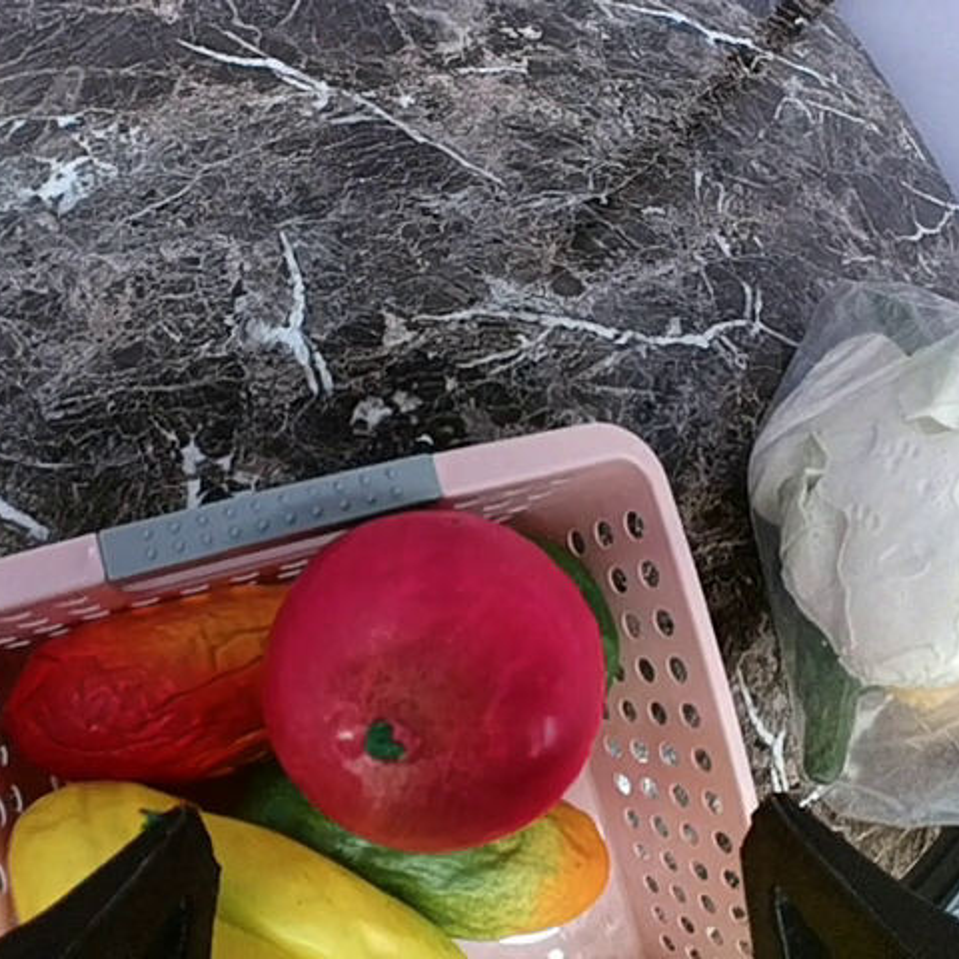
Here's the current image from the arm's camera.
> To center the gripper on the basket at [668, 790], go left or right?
The basket at [668, 790]? right.
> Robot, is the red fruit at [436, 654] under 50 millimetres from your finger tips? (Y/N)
Y
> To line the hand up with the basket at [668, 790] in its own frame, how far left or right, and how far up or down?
Go 63 millimetres to the right and 87 millimetres down.
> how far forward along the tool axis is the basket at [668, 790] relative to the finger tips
82 millimetres along the approach axis.
